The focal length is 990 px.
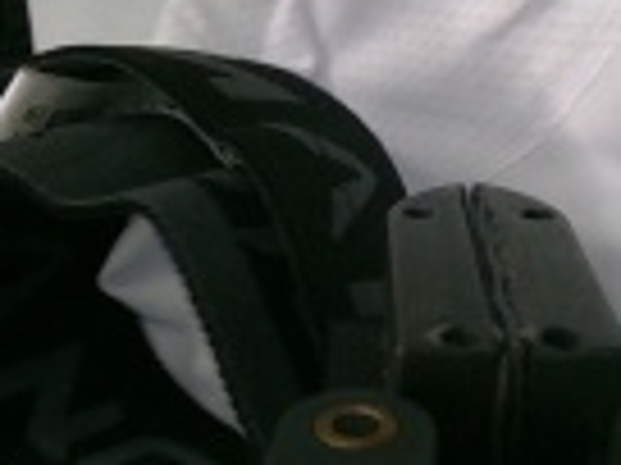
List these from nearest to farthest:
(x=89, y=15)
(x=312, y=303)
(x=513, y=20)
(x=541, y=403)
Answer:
1. (x=541, y=403)
2. (x=312, y=303)
3. (x=513, y=20)
4. (x=89, y=15)

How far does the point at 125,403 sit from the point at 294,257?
75mm

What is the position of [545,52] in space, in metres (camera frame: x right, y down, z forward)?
(0.037, -0.028, 0.153)

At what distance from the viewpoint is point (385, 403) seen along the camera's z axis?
7.5 cm

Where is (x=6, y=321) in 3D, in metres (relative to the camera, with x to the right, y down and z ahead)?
(-0.054, 0.016, 0.182)

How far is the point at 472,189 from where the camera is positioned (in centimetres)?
12.3

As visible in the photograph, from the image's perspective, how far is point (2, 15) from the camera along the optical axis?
1.724 ft

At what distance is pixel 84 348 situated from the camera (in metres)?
0.182

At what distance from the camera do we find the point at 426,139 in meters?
0.164

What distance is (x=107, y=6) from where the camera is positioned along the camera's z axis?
0.775 feet

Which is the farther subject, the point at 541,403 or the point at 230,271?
the point at 230,271

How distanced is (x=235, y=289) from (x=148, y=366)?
6.6cm

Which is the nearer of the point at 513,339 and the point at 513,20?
the point at 513,339

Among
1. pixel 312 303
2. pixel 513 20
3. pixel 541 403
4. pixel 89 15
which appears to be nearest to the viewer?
pixel 541 403

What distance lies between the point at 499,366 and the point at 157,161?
0.074 meters

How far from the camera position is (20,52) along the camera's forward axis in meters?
0.520

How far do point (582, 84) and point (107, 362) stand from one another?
3.79 inches

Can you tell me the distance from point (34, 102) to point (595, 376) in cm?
11.7

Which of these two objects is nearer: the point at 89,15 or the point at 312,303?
the point at 312,303

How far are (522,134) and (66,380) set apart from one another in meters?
0.092

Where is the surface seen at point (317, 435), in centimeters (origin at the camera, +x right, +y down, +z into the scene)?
(0.1, 1.5, 7.2)

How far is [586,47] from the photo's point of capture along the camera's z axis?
14.8cm

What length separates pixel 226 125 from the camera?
0.130 m
